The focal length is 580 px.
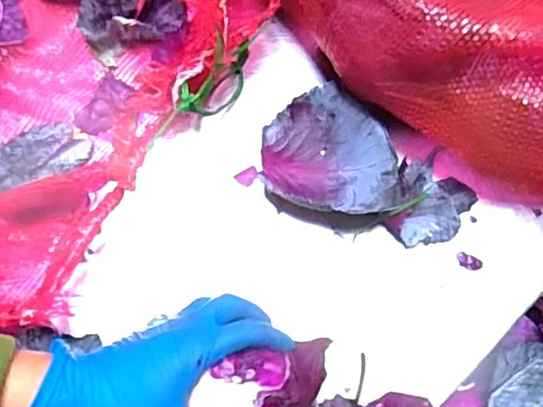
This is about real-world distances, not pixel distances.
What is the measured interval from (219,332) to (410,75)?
260 millimetres

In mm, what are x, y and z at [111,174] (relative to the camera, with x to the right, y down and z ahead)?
(-133, -24, 495)

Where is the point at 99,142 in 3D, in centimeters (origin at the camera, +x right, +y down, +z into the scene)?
(-16.6, -5.9, 57.8)

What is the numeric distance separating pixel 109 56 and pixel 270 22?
0.17m

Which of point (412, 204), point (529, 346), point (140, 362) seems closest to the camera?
point (140, 362)

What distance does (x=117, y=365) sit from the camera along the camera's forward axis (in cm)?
39.0

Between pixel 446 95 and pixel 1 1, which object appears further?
pixel 1 1

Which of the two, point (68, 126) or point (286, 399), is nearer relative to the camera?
point (286, 399)

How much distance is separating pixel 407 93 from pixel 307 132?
4.67 inches

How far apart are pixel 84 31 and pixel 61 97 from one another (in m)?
0.07

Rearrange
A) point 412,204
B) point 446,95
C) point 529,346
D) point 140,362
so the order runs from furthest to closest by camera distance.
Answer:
point 529,346
point 412,204
point 446,95
point 140,362

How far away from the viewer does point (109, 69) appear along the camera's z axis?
23.51 inches

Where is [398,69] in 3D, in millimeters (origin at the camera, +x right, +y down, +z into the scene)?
(104, -110, 473)

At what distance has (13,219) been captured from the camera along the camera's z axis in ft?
1.72

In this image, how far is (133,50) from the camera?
604 millimetres

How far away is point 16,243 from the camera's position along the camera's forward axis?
51.1 cm

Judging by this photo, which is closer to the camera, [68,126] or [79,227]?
[79,227]

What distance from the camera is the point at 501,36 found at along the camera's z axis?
0.43m

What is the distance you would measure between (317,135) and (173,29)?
7.25 inches

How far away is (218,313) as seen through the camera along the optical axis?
43.1 cm

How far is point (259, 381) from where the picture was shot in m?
0.42

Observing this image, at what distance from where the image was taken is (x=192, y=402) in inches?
15.98

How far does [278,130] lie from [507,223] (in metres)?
0.24
